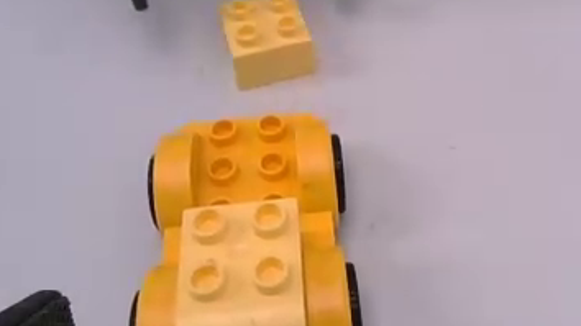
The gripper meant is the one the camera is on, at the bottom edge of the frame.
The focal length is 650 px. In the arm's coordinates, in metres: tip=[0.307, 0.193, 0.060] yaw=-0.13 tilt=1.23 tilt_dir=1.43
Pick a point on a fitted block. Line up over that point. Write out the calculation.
Fitted block: at (243, 302)
Going straight down, the gripper lands: below the picture
Offset right in the picture ≈ -0.034 m
Offset up in the picture ≈ 0.033 m
Picture right, in the arm's axes = (cos(yaw), sin(yaw)) = (cos(-0.13), sin(-0.13)) = (0.992, -0.130)
Picture up, in the arm's axes = (-sin(yaw), cos(yaw)) = (0.130, 0.992)
Move = offset right · picture right + offset up · picture up = -0.034 · (0.992, -0.130) + 0.033 · (0.130, 0.992) = (-0.029, 0.037) m
Goal = tip + move = (0.307, 0.193) + (-0.029, 0.037) = (0.278, 0.230) m
Length of the move = √((-0.029)² + 0.037²) = 0.047 m
Already lined up (within 0.02 m)? 0.047 ≥ 0.02, so no
